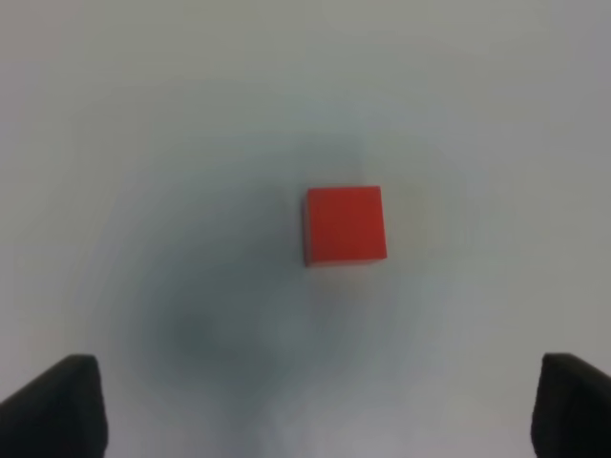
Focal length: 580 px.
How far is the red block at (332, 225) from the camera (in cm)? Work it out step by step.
True size ≈ 4.1 cm
Opposite edges: (304, 227), (383, 223)
Size in pixels = √((383 − 304)² + (227 − 223)²) = 79 px
Distance = focal length × true size ÷ size in pixels = 580 × 4.1 ÷ 79 = 30.1 cm
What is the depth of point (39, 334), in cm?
31.1
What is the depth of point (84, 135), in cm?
33.8
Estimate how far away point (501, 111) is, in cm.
36.9
